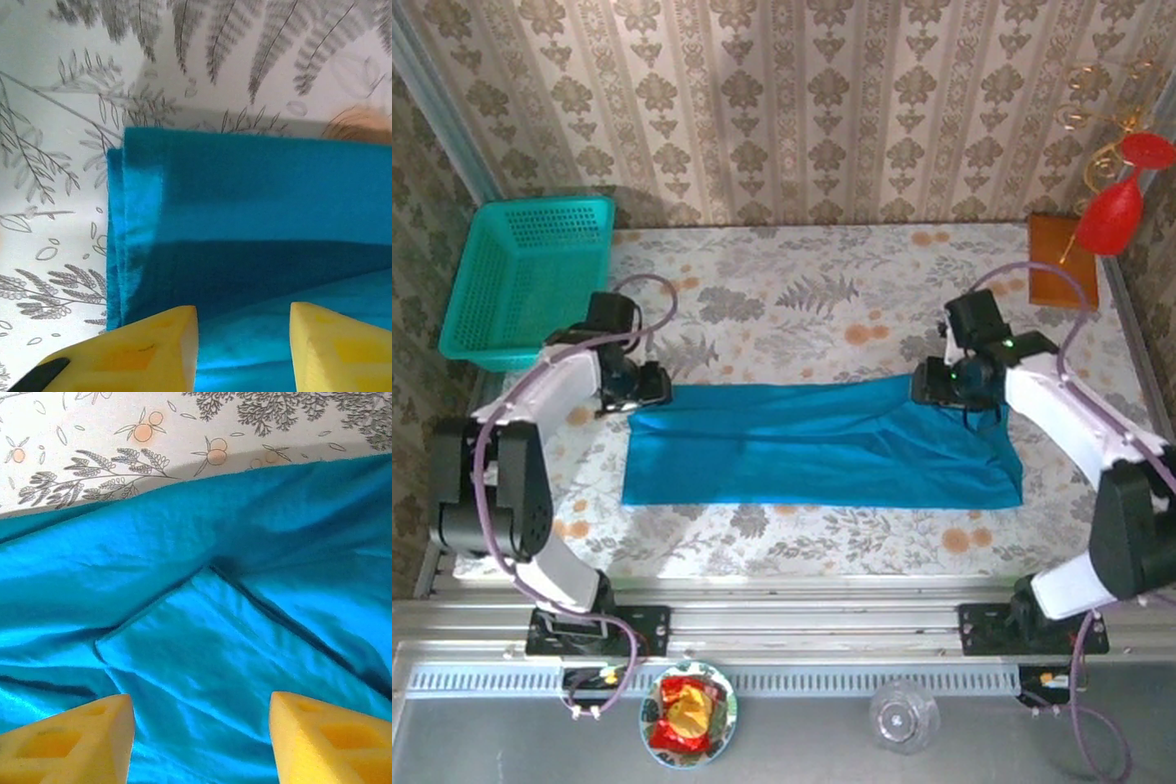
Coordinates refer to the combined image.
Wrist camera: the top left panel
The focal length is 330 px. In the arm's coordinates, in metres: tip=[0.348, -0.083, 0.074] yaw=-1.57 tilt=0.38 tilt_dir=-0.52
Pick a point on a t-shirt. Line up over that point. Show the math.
T-shirt: at (302, 201)
Where the gripper would land: (222, 269)
Error right in the image ≈ 0.034 m
Error up in the image ≈ 0.028 m
Image right, in the arm's axes = (cos(yaw), sin(yaw)) = (cos(-1.57), sin(-1.57)) = (0.001, -1.000)
Image up, in the arm's axes = (-sin(yaw), cos(yaw)) = (1.000, 0.001)
Move = error right × image right + error up × image up = 0.034 × (0.001, -1.000) + 0.028 × (1.000, 0.001) = (0.028, -0.034) m
Target = tip + move = (0.348, -0.083) + (0.028, -0.034) = (0.376, -0.117) m
Distance to move = √(0.028² + (-0.034)²) = 0.044 m
Lined up before the move (within 0.02 m)? 0.044 ≥ 0.02, so no
